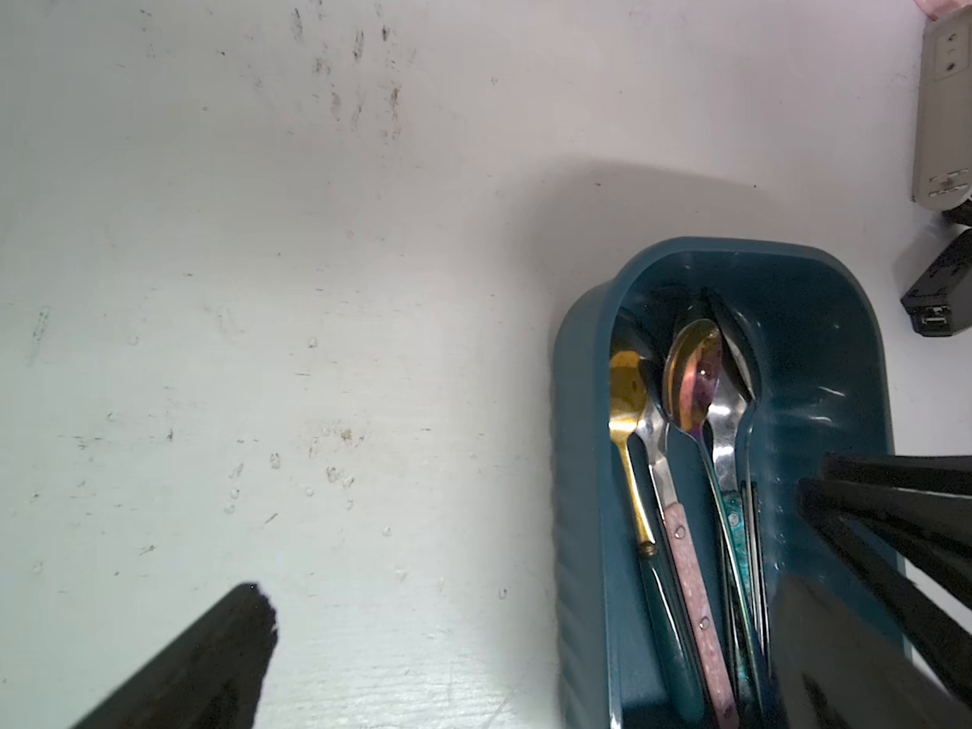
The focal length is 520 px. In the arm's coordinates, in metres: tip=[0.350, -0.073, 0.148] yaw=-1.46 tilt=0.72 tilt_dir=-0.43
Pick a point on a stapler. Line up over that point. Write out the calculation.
Stapler: at (948, 301)
Spot straight below the gripper: (394, 478)
Error right in the image ≈ 0.358 m
Error up in the image ≈ 0.086 m
Image right, in the arm's axes = (cos(yaw), sin(yaw)) = (cos(-1.46), sin(-1.46)) = (0.111, -0.994)
Image up, in the arm's axes = (-sin(yaw), cos(yaw)) = (0.994, 0.111)
Move = error right × image right + error up × image up = 0.358 × (0.111, -0.994) + 0.086 × (0.994, 0.111) = (0.125, -0.346) m
New position = tip + move = (0.350, -0.073) + (0.125, -0.346) = (0.475, -0.419) m
Distance to move = √(0.125² + (-0.346)²) = 0.368 m
Lined up before moving (within 0.02 m)? 0.368 ≥ 0.02, so no
